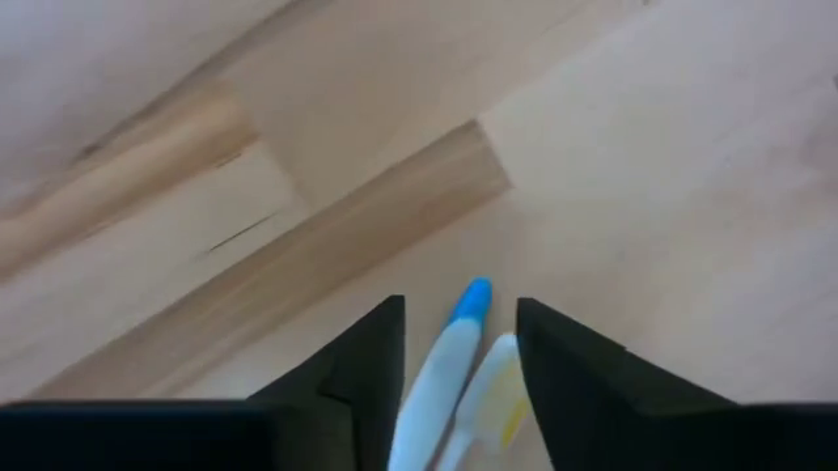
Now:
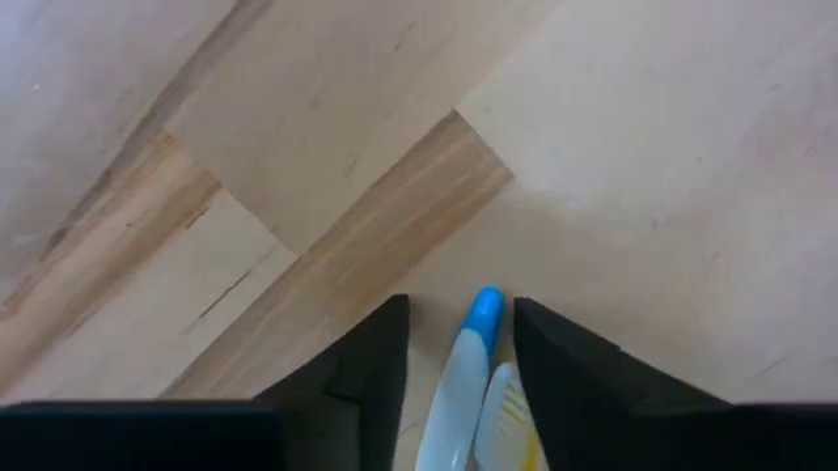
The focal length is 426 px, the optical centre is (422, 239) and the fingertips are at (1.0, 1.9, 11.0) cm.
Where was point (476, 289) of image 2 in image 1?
[467, 281]
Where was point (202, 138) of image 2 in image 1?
[253, 95]
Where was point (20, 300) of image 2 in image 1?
[33, 202]
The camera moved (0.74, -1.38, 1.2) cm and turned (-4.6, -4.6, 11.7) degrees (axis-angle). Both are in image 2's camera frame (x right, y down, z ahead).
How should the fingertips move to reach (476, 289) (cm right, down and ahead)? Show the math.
Same point in image 1: (467, 281)
Lens distortion: small
With the camera's turn undone = (467, 281) rotated by (4.6, 4.6, -11.7) degrees = (506, 234)
Shift in y = 234 − 289 = -55 px
Pixels from centre = 234 − 239 = -5 px
Depth = (focal length × move down − pixels from centre × move ahead) ÷ shift = (426 × (-1.38) − (-5) × 1.2) ÷ (-55) = (-587.88 − (-6)) ÷ (-55) = -581.88 ÷ (-55) = 10.6 cm
Right of the camera = (x − centre x) × depth ÷ focal length = (476 − 422) × 10.6 ÷ 426 = 1.3 cm
Down from the camera = (y − centre y) × depth ÷ focal length = (289 − 239) × 10.6 ÷ 426 = 1.2 cm
Offset = (right, down, depth) − fingertips = (1.3, 1.2, 10.6) − (1.0, 1.9, 11.0) = (0.3, -0.7, -0.4) cm
Between the fingers? yes
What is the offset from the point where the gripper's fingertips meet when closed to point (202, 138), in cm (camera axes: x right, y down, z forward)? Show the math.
Same point in image 1: (253, 95)
Lens distortion: small
With the camera's turn undone = (253, 95) rotated by (4.6, 4.6, -11.7) degrees = (259, 95)
Shift in x = 259 − 202 = 57 px
Pixels from centre = 259 − 422 = -163 px
Depth = (focal length × move right − pixels from centre × move ahead) ÷ shift = (426 × 0.74 − (-163) × 1.2) ÷ 57 = (315.24 − (-195.6)) ÷ 57 = 510.84 ÷ 57 = 9.0 cm
Right of the camera = (x − centre x) × depth ÷ focal length = (202 − 422) × 9.0 ÷ 426 = -4.6 cm
Down from the camera = (y − centre y) × depth ÷ focal length = (138 − 239) × 9.0 ÷ 426 = -2.1 cm
Offset = (right, down, depth) − fingertips = (-4.6, -2.1, 9.0) − (1.0, 1.9, 11.0) = (-5.6, -4.0, -2.0) cm
Between the fingers? no
